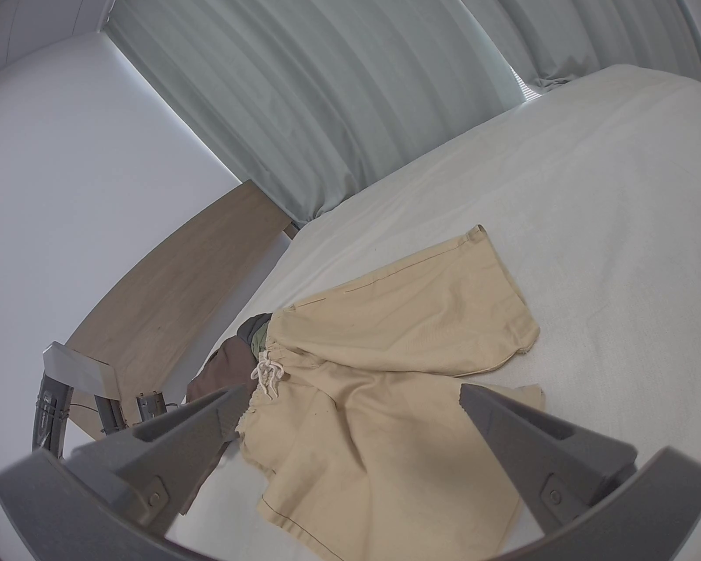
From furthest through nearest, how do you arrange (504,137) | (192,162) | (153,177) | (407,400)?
(192,162)
(153,177)
(504,137)
(407,400)

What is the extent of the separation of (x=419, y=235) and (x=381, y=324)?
0.223 m

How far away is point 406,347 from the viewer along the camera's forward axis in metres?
0.224

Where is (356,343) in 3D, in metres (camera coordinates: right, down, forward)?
(0.007, 0.076, 0.270)

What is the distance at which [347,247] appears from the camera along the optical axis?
2.148ft

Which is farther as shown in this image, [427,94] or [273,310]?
[427,94]

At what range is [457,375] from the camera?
19.4 centimetres

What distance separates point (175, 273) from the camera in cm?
85.7

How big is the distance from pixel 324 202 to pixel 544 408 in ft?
4.433

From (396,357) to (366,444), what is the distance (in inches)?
3.73

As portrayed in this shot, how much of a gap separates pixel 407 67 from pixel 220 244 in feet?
3.940

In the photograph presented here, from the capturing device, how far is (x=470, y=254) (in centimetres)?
28.0

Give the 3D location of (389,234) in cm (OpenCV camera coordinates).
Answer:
(9.6, -11.3, 54.4)

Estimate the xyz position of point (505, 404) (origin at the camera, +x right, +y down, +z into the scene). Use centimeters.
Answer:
(5.2, 4.2, 6.2)

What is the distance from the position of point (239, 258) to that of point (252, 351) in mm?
750

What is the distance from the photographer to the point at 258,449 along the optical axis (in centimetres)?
28.3

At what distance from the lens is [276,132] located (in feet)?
3.487

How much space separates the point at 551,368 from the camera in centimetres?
14.5

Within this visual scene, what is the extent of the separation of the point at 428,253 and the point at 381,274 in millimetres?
99

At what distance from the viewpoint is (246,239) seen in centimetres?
117.0

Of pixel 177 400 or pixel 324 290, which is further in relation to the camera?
pixel 177 400

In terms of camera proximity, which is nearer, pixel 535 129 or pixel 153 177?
pixel 535 129

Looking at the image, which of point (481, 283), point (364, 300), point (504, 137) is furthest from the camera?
point (504, 137)
